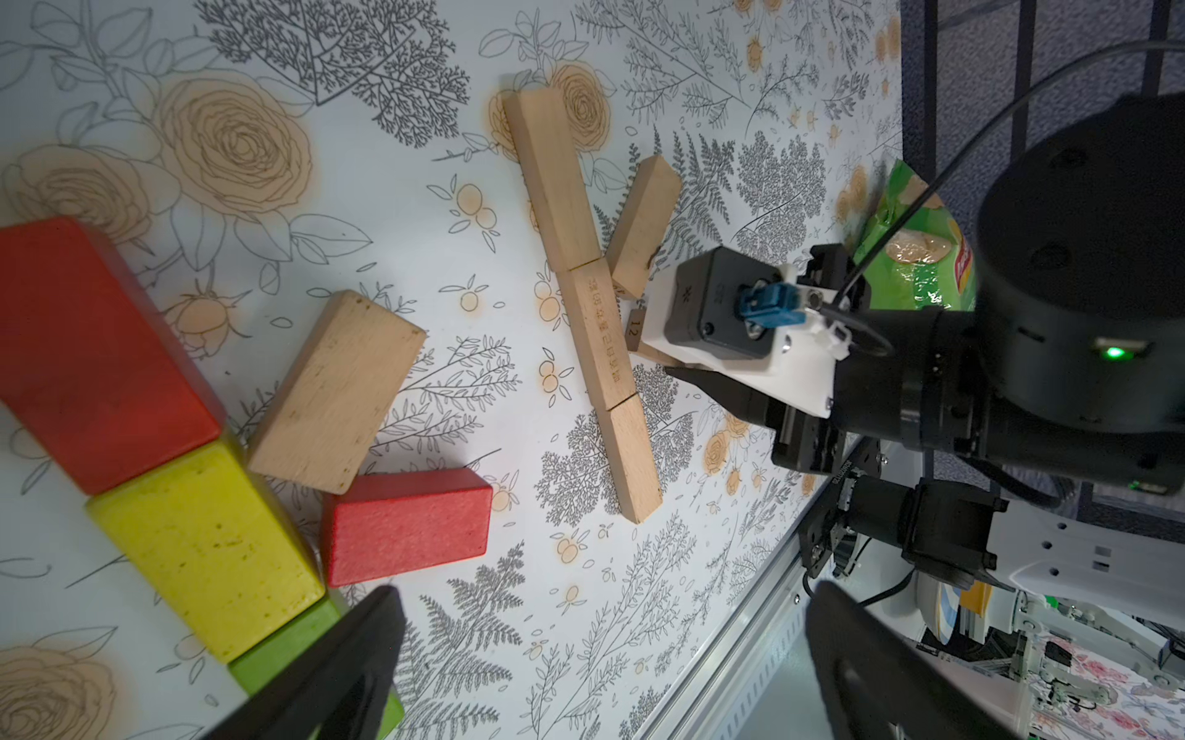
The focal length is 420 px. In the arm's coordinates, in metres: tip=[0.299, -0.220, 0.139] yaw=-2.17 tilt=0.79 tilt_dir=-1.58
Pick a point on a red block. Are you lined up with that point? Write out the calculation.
Red block: at (405, 522)
Going straight down, the gripper lands at: (450, 491)
Error right in the picture: about -0.017 m
Error up in the picture: about -0.007 m
Picture right, in the arm's axes = (cos(yaw), sin(yaw)) = (cos(-2.17), sin(-2.17)) = (-0.564, -0.826)
Picture up, in the arm's axes = (-sin(yaw), cos(yaw)) = (0.826, -0.564)
Move = error right * picture right + error up * picture up = -0.017 * (-0.564, -0.826) + (-0.007) * (0.826, -0.564) = (0.004, 0.018) m
New position = tip + move = (0.299, -0.220) + (0.004, 0.018) = (0.303, -0.202) m
Length of the move = sqrt(0.004^2 + 0.018^2) = 0.018 m
Lined up (within 0.02 m)? 0.018 < 0.02, so yes
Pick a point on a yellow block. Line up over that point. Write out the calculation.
Yellow block: at (195, 520)
Going straight down, the gripper lands at: (450, 491)
Error right in the picture: about -0.072 m
Error up in the picture: about 0.009 m (measured in the arm's xy plane; from this camera angle, the point appears below the landing spot)
Picture right, in the arm's axes = (cos(yaw), sin(yaw)) = (cos(-2.17), sin(-2.17)) = (-0.564, -0.826)
Picture up, in the arm's axes = (-sin(yaw), cos(yaw)) = (0.826, -0.564)
Move = error right * picture right + error up * picture up = -0.072 * (-0.564, -0.826) + 0.009 * (0.826, -0.564) = (0.048, 0.054) m
New position = tip + move = (0.299, -0.220) + (0.048, 0.054) = (0.347, -0.166) m
Length of the move = sqrt(0.048^2 + 0.054^2) = 0.072 m
Lined up before moving (within 0.02 m)? 0.072 >= 0.02, so no
